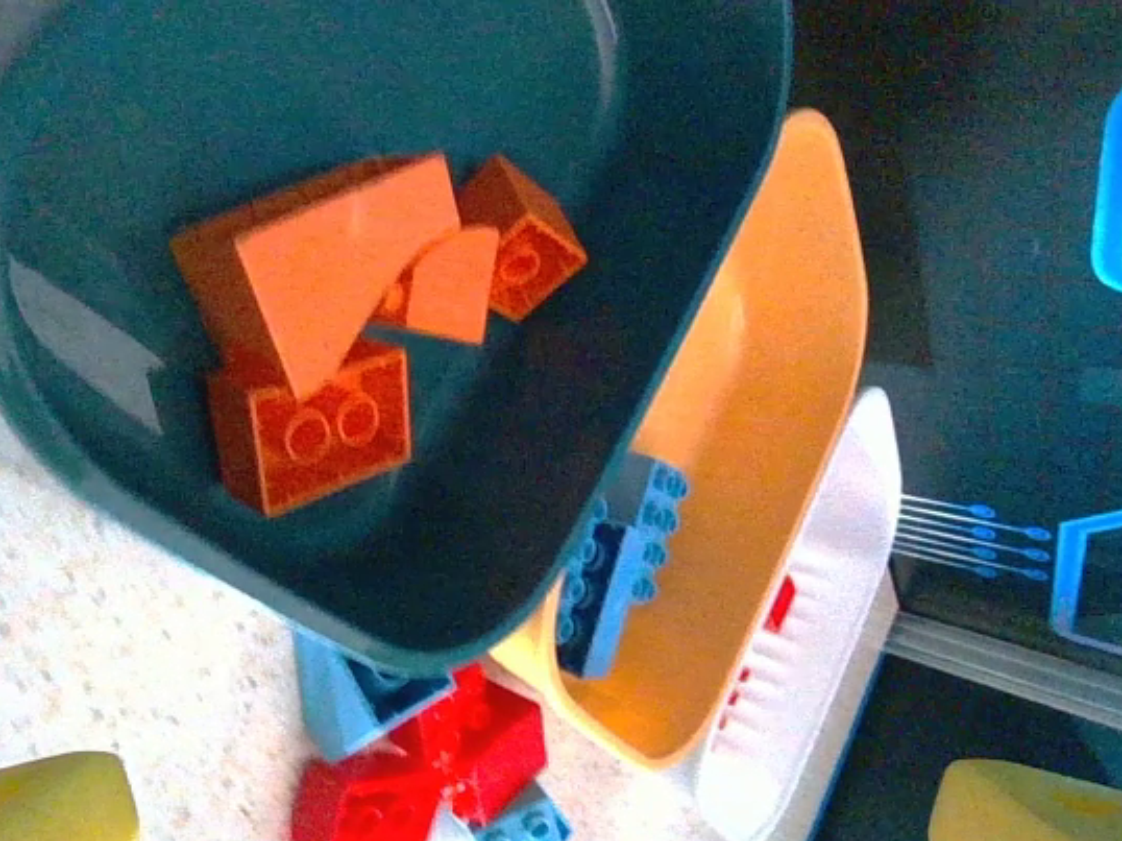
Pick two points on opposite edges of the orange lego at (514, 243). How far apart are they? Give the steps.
Real size ≈ 4.1 cm
Edge pixels: (466, 188), (553, 288)
Size in pixels = √((553 − 466)² + (288 − 188)²) = 133 px
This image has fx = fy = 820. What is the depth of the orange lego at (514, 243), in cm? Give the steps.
Depth = focal length × real size / size in pixels = 820 × 4.1 / 133 = 25.3 cm
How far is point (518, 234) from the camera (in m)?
0.25
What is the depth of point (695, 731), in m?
0.34
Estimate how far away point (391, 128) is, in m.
0.23
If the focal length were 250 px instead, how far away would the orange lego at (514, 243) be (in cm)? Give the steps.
Depth = focal length × real size / size in pixels = 250 × 4.1 / 133 = 7.7 cm
